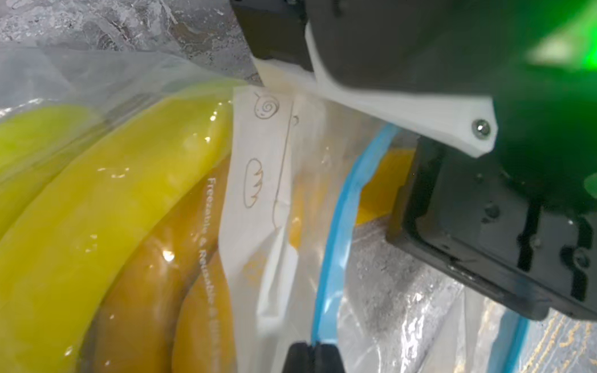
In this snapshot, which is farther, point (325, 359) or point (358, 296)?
point (358, 296)

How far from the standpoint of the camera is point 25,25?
0.823 ft

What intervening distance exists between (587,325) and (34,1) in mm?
385

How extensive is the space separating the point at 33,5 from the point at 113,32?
2.28 inches

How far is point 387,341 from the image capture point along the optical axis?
206mm

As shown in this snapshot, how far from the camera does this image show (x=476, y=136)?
0.315 ft

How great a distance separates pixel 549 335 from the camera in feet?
0.68

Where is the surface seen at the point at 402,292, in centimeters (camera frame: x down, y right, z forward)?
(5.3, 5.7, 21.2)

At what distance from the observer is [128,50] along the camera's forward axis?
24.6 cm

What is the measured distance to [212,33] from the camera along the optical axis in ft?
0.82

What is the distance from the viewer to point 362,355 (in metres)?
0.20

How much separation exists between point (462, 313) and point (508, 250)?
0.10 metres

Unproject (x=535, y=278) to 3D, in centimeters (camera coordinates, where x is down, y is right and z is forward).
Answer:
(2.8, 7.8, 12.5)

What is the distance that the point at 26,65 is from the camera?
0.799ft

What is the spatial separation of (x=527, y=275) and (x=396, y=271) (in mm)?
94
